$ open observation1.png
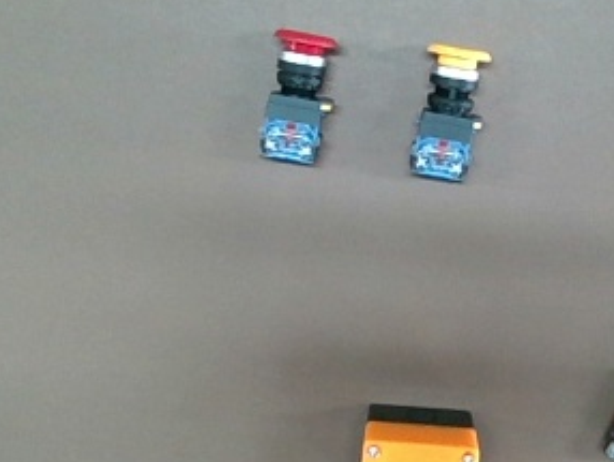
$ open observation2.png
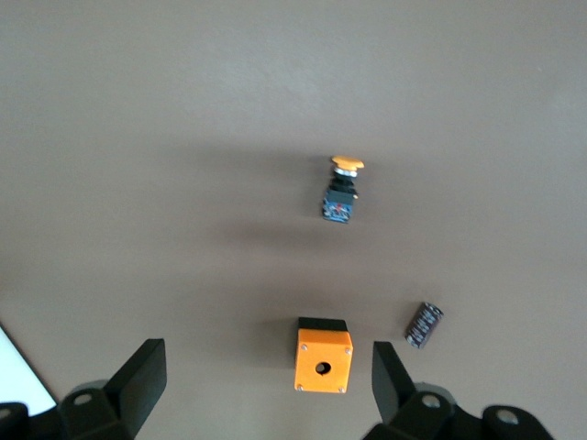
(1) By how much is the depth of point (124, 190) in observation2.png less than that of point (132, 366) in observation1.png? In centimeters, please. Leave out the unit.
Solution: 11.5
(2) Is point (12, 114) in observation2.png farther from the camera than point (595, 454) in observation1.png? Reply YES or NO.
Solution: NO
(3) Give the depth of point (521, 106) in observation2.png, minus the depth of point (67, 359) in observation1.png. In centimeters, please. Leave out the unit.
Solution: -14.3
